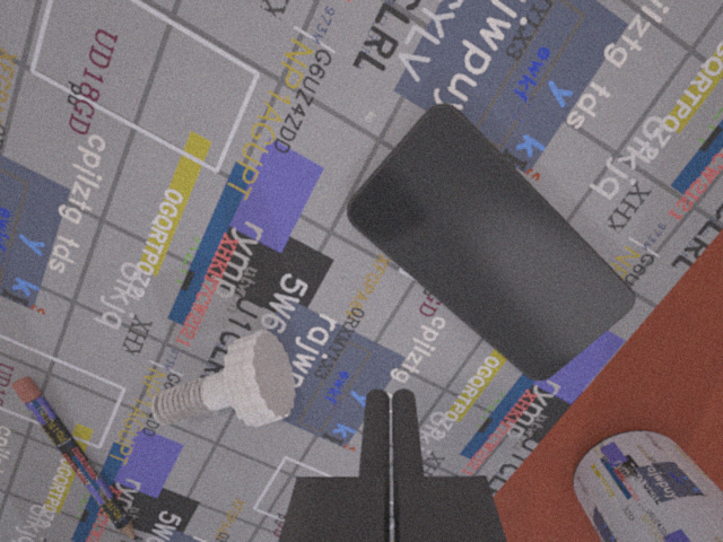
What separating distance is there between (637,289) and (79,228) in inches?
12.31

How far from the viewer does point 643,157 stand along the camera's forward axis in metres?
0.192

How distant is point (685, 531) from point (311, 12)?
1.007 feet

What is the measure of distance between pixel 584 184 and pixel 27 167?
289 millimetres

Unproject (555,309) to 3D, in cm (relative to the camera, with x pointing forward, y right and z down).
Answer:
(21.2, 11.0, 2.2)

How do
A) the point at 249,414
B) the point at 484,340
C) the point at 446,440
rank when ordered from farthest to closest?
1. the point at 446,440
2. the point at 484,340
3. the point at 249,414

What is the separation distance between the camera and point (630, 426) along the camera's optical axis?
245 mm

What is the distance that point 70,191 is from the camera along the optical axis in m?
0.214

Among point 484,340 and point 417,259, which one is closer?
point 417,259

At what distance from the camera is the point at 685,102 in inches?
7.19

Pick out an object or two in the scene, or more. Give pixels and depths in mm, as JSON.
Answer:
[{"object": "phone", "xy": [488, 245], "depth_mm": 203}, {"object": "bolt", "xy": [246, 385], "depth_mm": 193}, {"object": "pencil", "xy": [73, 454], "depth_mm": 262}]

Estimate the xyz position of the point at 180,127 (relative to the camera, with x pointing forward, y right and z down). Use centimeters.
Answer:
(20.1, -8.9, -7.2)

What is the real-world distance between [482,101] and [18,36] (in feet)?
0.723

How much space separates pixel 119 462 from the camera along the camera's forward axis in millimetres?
272

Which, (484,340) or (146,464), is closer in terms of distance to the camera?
(484,340)

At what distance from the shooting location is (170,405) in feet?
0.710

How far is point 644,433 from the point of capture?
0.238 metres

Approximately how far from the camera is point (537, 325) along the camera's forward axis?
0.216m
